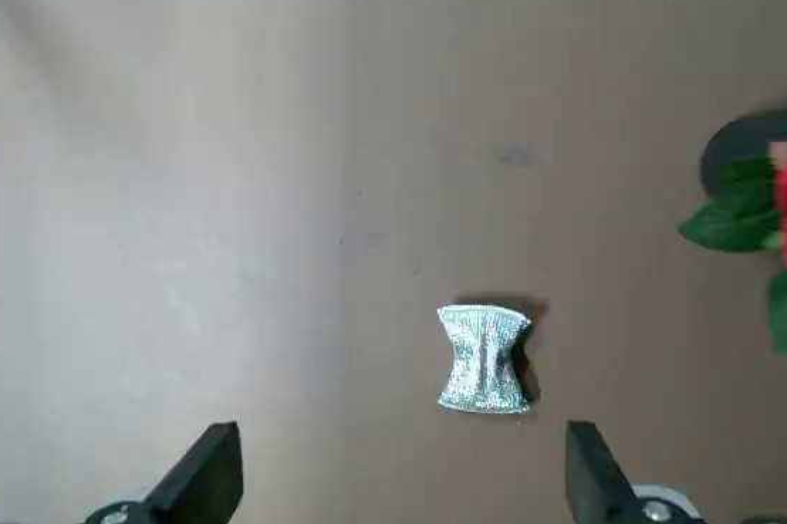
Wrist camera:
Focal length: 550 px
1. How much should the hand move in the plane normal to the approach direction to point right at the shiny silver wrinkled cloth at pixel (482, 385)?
53mm to the right and 147mm down
